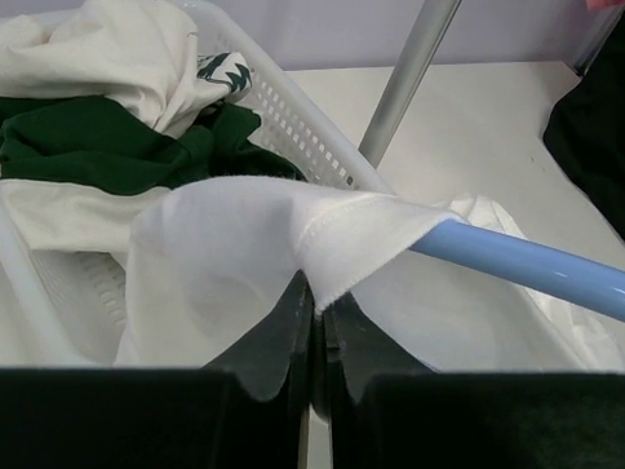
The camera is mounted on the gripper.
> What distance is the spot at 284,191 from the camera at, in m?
0.144 meters
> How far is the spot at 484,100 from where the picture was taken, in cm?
69.9 centimeters
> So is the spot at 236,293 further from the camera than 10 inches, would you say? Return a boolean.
false
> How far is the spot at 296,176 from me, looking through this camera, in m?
0.411 meters
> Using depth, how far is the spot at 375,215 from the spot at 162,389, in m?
0.097 meters
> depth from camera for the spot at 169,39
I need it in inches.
15.8 inches
